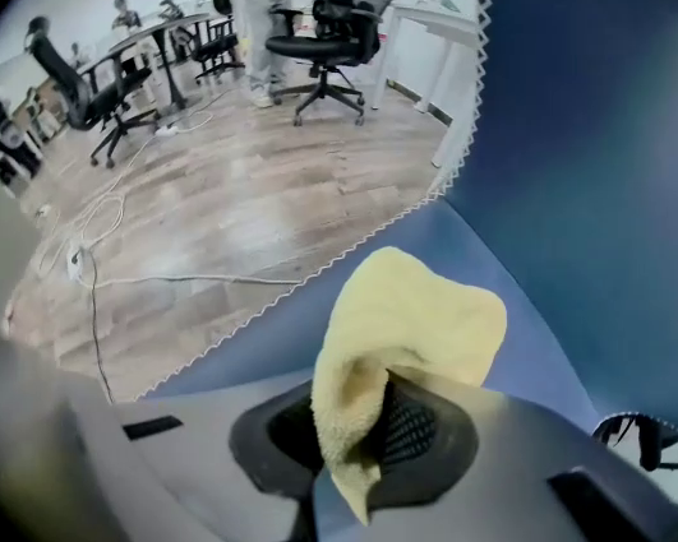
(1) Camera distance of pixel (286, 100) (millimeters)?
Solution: ~1094 mm
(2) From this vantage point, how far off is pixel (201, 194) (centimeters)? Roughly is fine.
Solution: ~67 cm
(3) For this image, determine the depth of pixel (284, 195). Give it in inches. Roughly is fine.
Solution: ~27 in
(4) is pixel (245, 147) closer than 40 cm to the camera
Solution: no
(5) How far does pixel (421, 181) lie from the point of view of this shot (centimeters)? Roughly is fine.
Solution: ~82 cm
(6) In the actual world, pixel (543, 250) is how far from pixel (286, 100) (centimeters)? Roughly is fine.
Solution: ~165 cm
